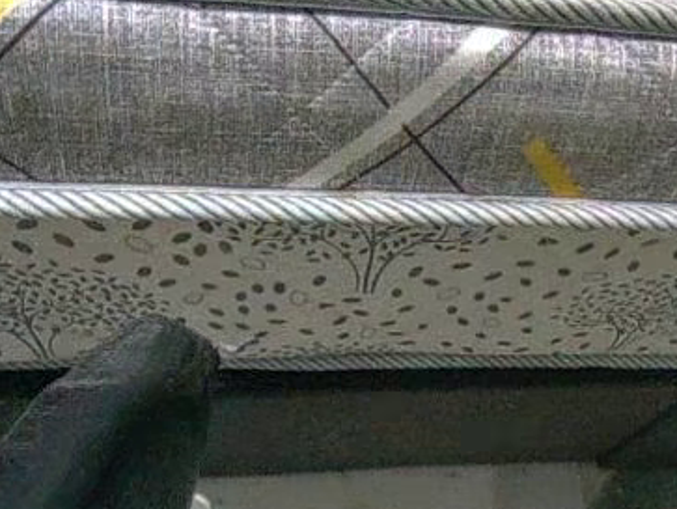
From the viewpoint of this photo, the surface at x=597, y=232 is 30 cm away.
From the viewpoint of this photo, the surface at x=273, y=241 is 30 cm away.
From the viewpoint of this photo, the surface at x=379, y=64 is 25 cm away.
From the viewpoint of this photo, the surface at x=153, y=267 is 31 cm away.
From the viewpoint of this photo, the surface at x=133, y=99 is 25 cm away.
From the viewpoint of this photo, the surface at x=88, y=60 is 24 cm away.
